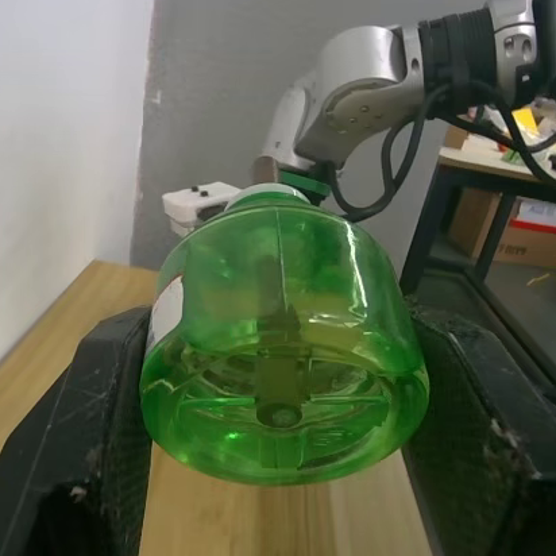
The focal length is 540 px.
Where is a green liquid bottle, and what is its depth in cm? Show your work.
Position in the image: (285, 377)
Edge pixels: (150, 334), (413, 334)
Apparent span = 413 - 150 = 263 px
Actual span ~ 3.7 cm
Depth = focal length * actual span / apparent span = 540 * 3.7 / 263 = 7.6 cm
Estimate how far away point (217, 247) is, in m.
0.08
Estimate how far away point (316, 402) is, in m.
0.08
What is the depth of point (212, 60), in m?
0.63
